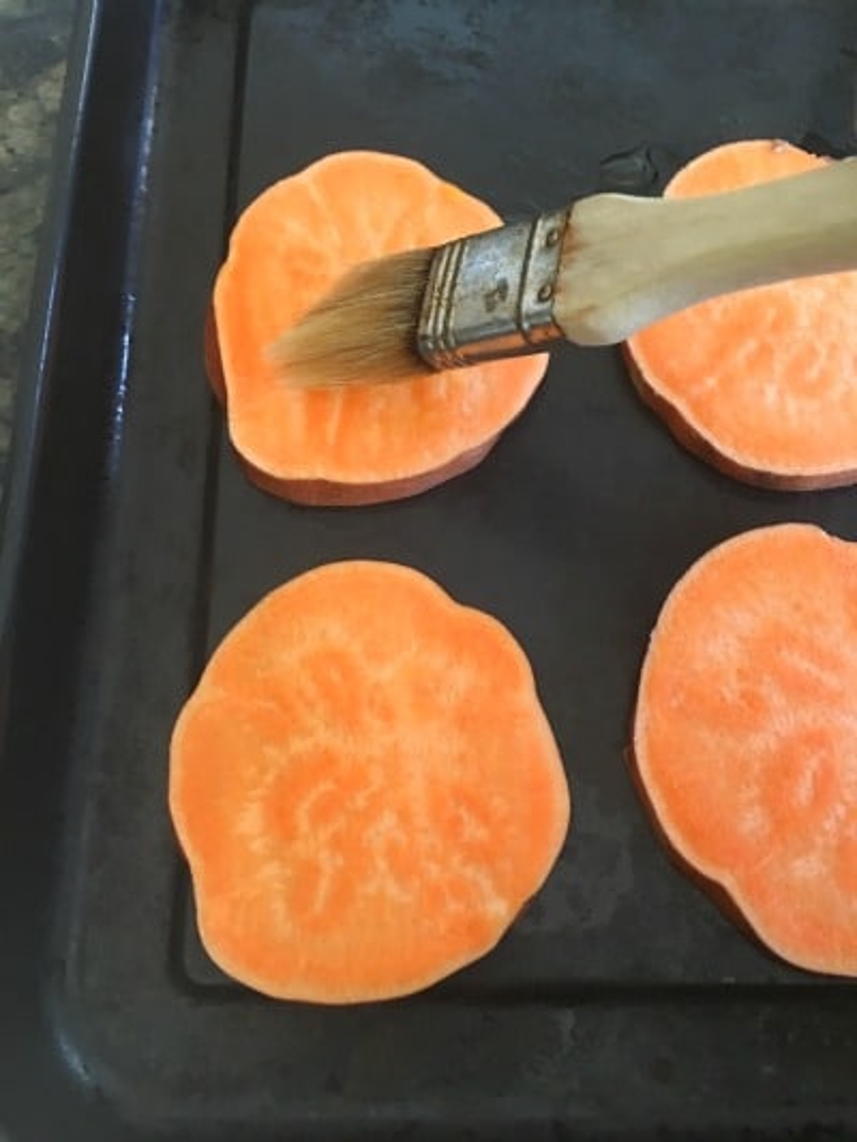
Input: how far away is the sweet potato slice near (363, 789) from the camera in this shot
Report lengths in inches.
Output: 14.6
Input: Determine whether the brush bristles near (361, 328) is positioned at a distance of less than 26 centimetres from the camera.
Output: no
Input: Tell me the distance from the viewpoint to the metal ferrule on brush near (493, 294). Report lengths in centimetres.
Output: 36.1
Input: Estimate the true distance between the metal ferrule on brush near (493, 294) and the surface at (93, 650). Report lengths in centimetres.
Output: 10.3
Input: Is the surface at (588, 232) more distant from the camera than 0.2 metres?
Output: yes
